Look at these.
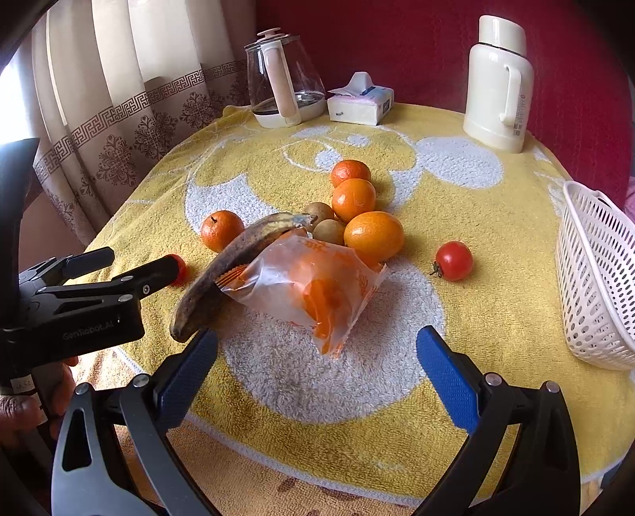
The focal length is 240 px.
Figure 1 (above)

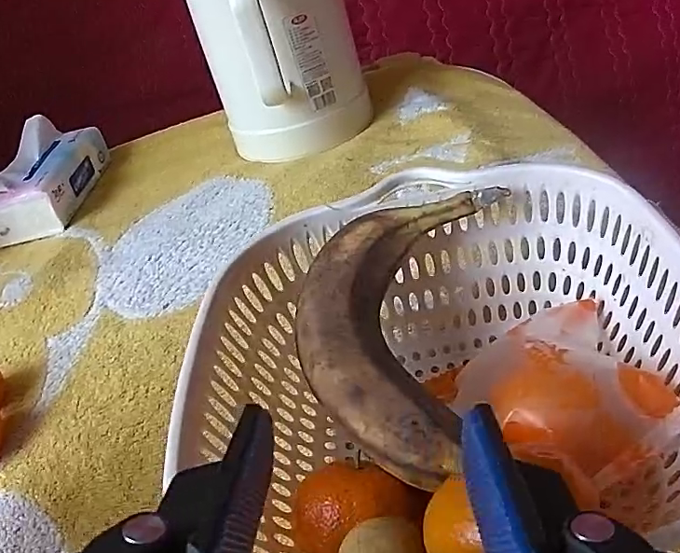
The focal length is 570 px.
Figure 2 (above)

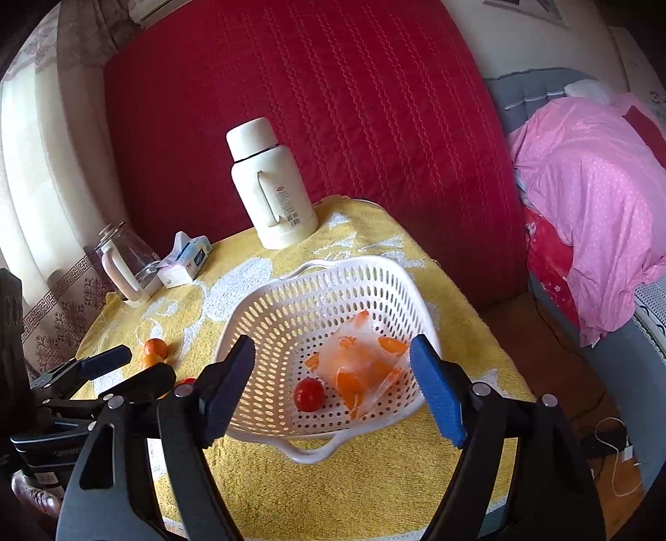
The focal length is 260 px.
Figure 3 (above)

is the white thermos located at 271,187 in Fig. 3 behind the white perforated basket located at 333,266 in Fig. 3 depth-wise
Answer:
Yes
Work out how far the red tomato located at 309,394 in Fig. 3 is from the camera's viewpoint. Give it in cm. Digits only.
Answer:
19.2
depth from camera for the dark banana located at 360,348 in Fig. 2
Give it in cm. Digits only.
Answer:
18.7
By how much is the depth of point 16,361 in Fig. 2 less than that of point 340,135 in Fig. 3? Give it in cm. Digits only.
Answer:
52.2
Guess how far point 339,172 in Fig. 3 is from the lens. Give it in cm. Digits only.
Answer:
90.3
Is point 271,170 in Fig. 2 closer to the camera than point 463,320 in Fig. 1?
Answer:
No
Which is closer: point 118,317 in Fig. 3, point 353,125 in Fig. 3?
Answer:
point 118,317 in Fig. 3
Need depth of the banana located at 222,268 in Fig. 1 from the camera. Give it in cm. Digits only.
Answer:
16.5
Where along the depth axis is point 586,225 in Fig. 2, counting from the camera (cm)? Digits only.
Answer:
21.2
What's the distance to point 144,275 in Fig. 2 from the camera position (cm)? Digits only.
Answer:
36.7
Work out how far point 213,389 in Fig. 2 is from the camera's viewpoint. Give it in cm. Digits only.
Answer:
18.3
